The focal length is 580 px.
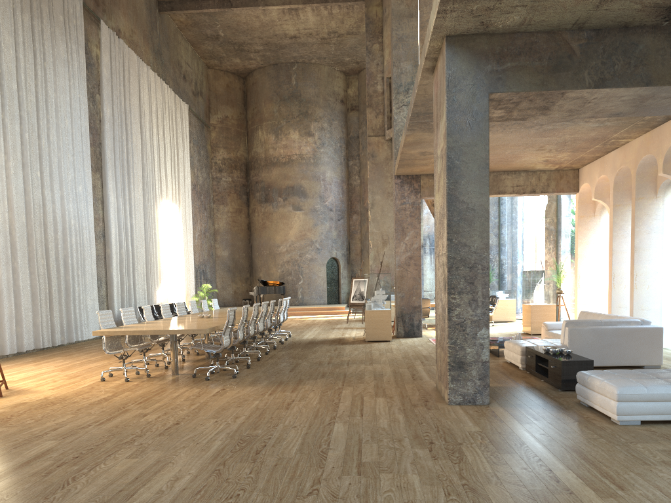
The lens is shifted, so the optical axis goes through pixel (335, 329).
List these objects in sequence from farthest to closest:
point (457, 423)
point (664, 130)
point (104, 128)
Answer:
point (104, 128)
point (664, 130)
point (457, 423)

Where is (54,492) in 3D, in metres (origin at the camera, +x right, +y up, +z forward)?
(-1.85, -1.08, 3.80)

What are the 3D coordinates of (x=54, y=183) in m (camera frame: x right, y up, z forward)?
(-6.43, 3.34, 13.16)

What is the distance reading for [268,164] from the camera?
89.6 ft

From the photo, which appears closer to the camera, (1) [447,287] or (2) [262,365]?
(1) [447,287]

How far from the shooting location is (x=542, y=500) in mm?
3486

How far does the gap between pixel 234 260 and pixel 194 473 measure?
2485 cm

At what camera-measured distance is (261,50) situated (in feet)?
82.3

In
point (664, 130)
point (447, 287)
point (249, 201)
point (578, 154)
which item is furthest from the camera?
point (249, 201)

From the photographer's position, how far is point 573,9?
5.40m

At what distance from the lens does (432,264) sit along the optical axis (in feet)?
88.8

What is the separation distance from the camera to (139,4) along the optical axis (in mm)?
18860

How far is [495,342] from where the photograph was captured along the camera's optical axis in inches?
411

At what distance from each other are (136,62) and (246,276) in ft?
40.4

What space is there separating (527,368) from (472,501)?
514cm

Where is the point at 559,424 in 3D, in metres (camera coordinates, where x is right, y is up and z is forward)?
(2.06, -0.87, 5.30)

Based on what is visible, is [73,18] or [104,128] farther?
[104,128]

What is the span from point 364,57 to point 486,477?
25942mm

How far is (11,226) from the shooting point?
1161cm

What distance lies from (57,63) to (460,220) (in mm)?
11904

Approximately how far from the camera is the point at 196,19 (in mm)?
22052

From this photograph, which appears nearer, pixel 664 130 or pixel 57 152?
pixel 664 130

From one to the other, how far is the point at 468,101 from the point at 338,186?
22400 millimetres
